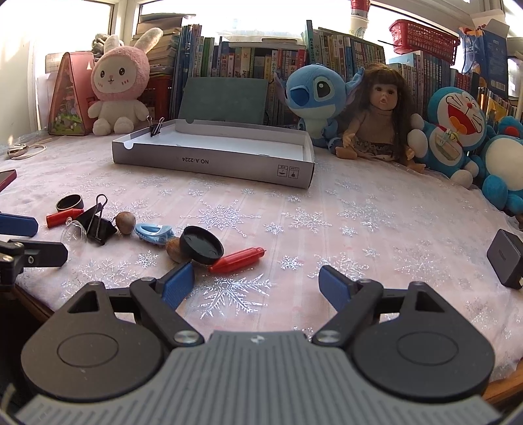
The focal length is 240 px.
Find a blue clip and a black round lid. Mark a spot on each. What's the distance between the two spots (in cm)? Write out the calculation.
Blue clip: pixel (155, 233), depth ≈ 17.9 cm
Black round lid: pixel (200, 245), depth ≈ 17.0 cm
Difference across the image ≈ 4.0 cm
Depth difference = 17.9 − 17.0 = 0.9 cm
Total distance = √(difference across the image² + depth difference²) = √(4.0² + 0.9²) = 4.1 cm
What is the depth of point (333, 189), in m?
0.316
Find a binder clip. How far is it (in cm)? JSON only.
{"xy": [100, 229], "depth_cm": 17.8}
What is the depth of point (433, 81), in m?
0.483
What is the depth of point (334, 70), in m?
0.568
